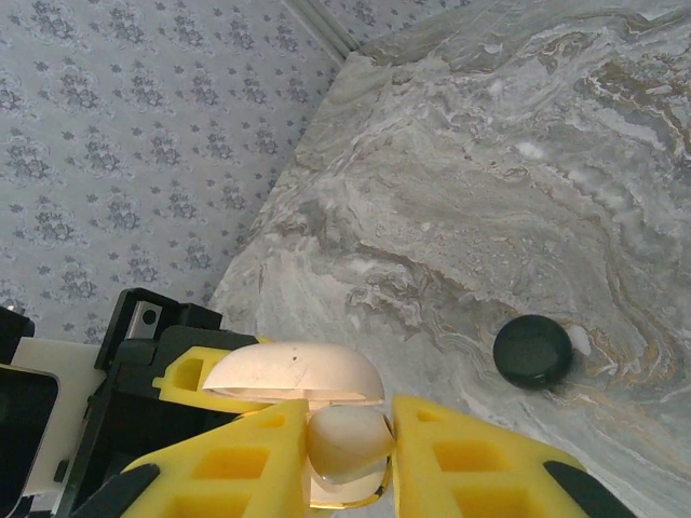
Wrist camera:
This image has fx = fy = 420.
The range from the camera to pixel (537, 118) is 38.3 centimeters.
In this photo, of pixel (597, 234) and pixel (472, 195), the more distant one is pixel (472, 195).
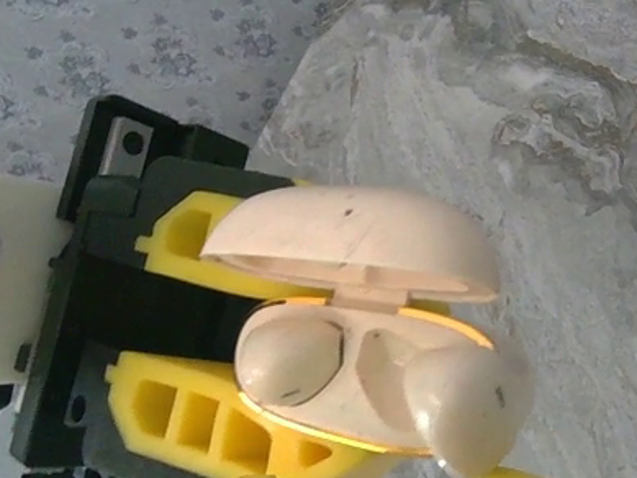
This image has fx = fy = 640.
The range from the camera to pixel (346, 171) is 51.7 centimeters.
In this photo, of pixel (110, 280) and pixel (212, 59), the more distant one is pixel (212, 59).
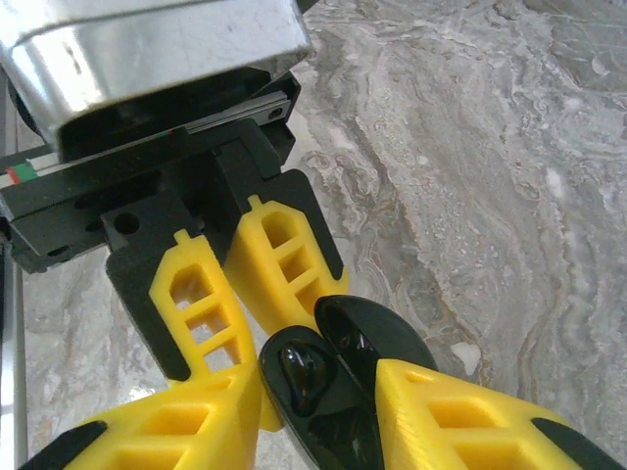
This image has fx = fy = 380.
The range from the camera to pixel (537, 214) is 31.6 centimeters.
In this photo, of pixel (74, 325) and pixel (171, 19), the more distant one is pixel (74, 325).
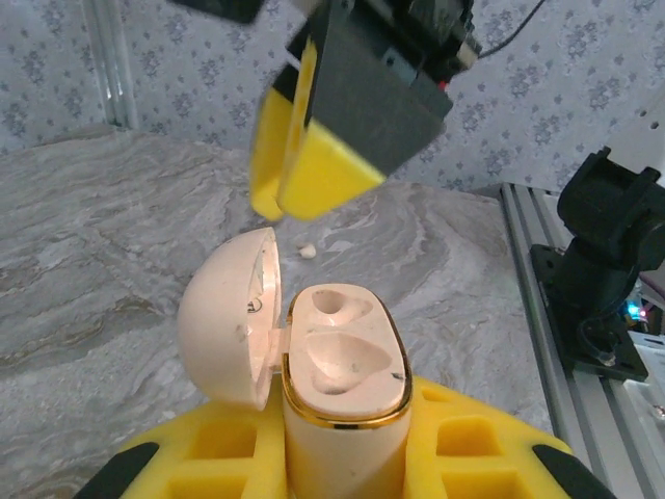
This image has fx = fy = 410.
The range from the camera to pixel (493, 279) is 46.0 centimeters.
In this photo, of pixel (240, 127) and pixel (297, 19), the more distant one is pixel (240, 127).
